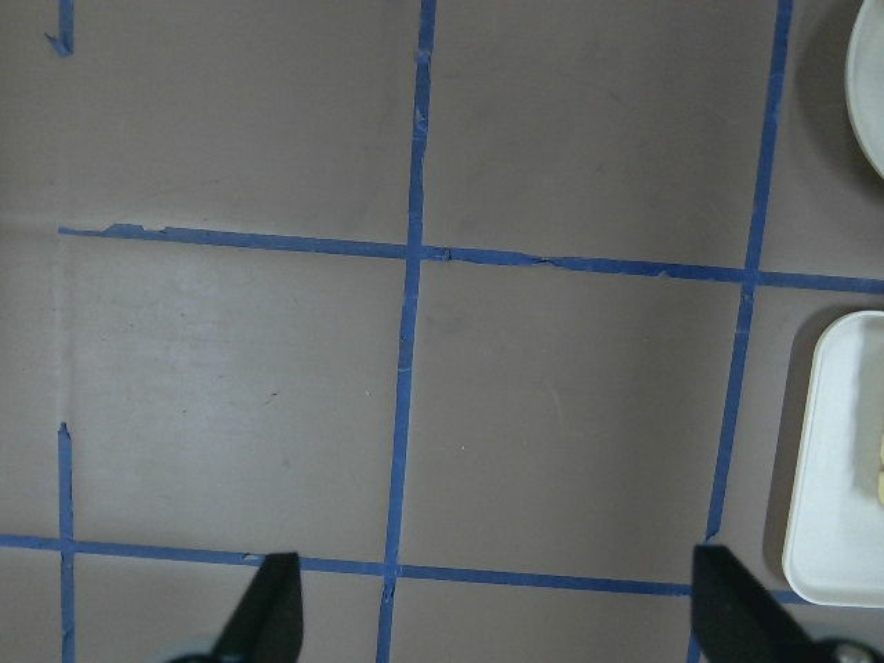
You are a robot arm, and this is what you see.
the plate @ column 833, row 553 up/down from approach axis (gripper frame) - 14 centimeters down
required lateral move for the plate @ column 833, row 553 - right
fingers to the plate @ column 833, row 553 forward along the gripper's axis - 31 centimeters
